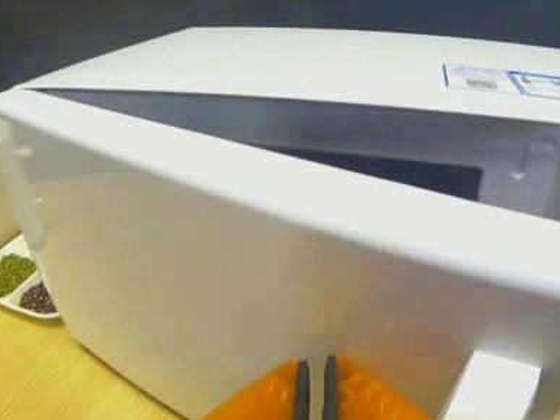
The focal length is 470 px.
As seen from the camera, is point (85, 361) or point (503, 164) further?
point (85, 361)

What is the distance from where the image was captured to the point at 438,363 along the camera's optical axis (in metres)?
0.127

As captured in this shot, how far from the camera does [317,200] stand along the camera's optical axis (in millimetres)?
129

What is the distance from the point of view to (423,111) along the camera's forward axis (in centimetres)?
18.8

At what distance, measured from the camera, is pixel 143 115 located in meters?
0.238

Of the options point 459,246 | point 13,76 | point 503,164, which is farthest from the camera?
point 13,76

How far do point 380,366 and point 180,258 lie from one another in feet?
0.277

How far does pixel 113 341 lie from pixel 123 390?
7.8 centimetres

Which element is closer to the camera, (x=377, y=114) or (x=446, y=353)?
(x=446, y=353)

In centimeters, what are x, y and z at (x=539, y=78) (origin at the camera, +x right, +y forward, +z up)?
(15.2, 23.8, 8.8)

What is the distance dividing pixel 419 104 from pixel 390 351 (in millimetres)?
120

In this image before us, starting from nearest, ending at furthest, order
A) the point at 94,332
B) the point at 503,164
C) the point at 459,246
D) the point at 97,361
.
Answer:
the point at 459,246
the point at 503,164
the point at 94,332
the point at 97,361

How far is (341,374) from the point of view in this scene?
137mm

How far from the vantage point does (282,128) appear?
0.216 meters

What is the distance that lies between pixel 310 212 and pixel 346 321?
4.2 cm

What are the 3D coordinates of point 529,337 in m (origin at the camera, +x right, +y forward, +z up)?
(0.063, 0.105, -0.039)

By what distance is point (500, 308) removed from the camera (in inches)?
4.16

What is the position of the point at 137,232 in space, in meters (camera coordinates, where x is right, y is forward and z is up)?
(-0.058, 0.185, -0.011)

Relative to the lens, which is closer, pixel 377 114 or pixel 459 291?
pixel 459 291

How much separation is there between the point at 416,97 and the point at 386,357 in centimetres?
13.2

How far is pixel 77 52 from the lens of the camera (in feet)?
2.378

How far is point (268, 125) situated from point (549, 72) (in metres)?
0.186

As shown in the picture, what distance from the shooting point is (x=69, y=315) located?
1.082 feet
